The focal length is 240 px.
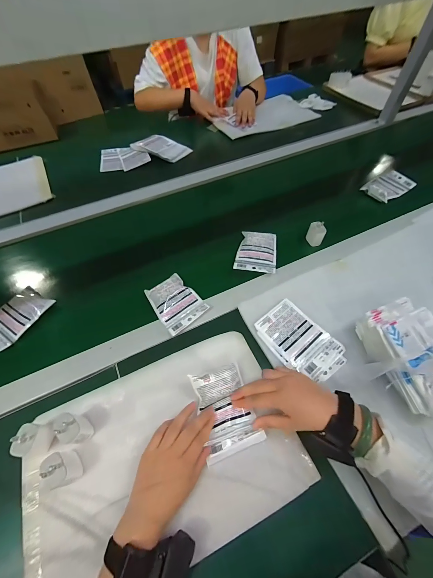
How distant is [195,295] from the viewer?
1.776 feet

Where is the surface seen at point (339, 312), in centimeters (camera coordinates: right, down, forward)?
(25.4, 4.8, 50.2)

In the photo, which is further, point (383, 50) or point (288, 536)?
point (383, 50)

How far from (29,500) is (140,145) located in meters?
0.932

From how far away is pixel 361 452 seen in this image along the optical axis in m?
0.325

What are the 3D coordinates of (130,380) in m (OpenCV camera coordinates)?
(-0.152, 0.163, 0.432)

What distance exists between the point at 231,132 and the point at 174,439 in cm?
97.5

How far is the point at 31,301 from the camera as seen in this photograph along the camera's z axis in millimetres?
516

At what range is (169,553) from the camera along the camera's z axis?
29.2 cm

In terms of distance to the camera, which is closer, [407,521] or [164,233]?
[407,521]

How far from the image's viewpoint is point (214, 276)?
88.9 cm

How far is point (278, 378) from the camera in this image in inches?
14.96

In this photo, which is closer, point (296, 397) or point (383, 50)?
point (296, 397)

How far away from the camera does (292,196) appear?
1078 millimetres

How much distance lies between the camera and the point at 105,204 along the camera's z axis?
0.833 m

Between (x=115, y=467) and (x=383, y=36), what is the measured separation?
73.08 inches

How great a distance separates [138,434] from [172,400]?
73 millimetres

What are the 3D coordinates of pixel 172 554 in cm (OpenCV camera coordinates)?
(-5.3, 31.8, 29.3)

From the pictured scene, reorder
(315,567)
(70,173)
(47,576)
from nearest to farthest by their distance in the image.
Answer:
(47,576) → (315,567) → (70,173)

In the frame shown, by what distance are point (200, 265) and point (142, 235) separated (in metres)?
0.222

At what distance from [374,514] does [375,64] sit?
1.805 m

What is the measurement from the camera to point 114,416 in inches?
16.04

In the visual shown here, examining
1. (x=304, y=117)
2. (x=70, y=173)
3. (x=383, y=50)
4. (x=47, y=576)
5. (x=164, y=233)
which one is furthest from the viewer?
(x=70, y=173)
